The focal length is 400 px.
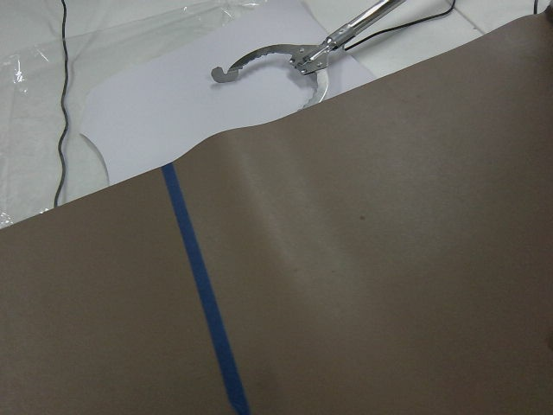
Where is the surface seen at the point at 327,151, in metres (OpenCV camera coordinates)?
(0.040, -0.046, 0.318)

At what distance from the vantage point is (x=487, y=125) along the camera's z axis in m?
0.310

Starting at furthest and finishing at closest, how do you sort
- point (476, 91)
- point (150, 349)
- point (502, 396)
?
1. point (476, 91)
2. point (150, 349)
3. point (502, 396)

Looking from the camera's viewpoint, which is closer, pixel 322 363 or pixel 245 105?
pixel 322 363

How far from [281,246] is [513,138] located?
0.634 feet

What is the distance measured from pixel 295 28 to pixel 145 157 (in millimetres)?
274

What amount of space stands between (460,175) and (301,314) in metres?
0.154

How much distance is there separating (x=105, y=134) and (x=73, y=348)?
1.032 ft

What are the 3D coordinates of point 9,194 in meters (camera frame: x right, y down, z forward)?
(-0.321, -0.019, 0.481)

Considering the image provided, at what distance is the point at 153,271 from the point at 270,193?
0.102 meters

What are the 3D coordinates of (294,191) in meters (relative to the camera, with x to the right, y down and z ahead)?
(0.013, -0.014, 0.303)

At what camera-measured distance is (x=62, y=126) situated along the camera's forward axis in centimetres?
52.5

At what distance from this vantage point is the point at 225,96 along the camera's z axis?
509 mm

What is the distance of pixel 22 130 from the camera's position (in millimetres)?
531

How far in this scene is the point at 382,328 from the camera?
9.73 inches

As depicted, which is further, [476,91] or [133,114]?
[133,114]

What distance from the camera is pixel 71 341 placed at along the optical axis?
0.268 meters

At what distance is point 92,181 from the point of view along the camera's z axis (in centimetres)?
47.3

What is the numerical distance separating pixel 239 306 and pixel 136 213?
114 mm

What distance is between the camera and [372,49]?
1.713 ft

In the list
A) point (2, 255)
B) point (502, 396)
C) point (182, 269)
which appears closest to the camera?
point (502, 396)

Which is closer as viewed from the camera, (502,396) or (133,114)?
(502,396)

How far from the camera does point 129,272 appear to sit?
0.944 feet
